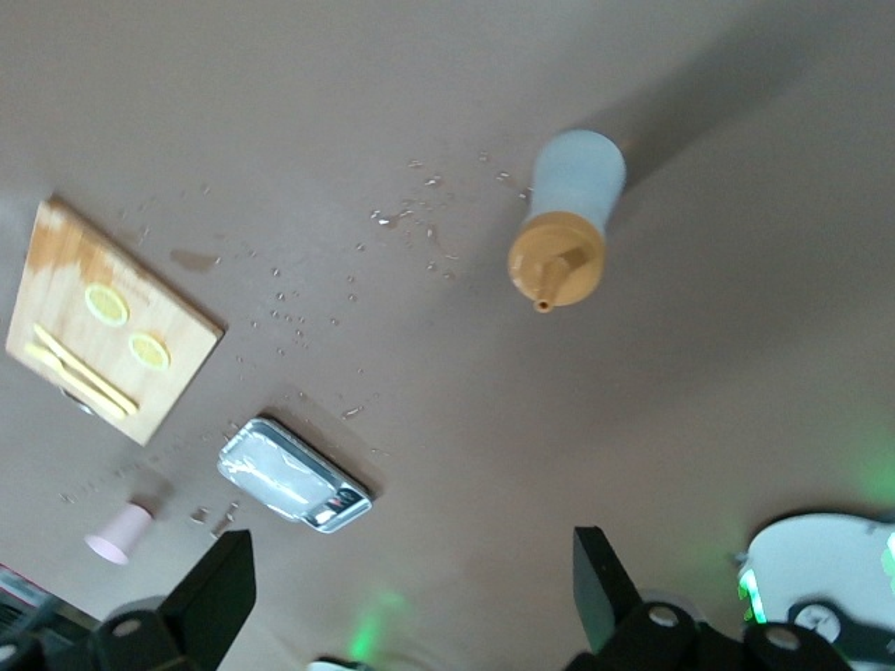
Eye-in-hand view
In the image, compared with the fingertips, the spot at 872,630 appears lower.
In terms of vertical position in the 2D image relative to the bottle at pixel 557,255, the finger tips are further down.
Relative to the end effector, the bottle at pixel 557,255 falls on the right.
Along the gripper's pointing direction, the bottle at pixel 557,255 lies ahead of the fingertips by 149 millimeters.
